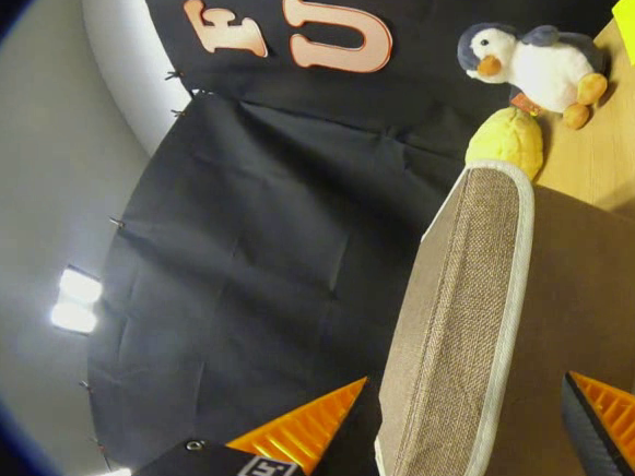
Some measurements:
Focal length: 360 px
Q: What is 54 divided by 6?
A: 54 divided by 6 is 9.
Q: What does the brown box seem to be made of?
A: It seems to be covered in woven fabric with pale trim.
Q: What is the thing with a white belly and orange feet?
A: A toy penguin
Q: Determine whether the spot at (562, 202) or the spot at (251, 132) is closer to the camera.
A: spot at (562, 202)
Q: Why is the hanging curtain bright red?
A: The hanging curtain is actually black, not bright red.
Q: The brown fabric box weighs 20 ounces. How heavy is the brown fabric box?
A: The brown fabric box weighs 20 ounces.
Q: In this photo, does the spot at (460, 331) lie less than 0.1 metres from the point the shot was taken from?
A: no
Q: Could you check which is nearer to the camera, the spot at (500, 40) or the spot at (326, 88)?
A: spot at (500, 40)
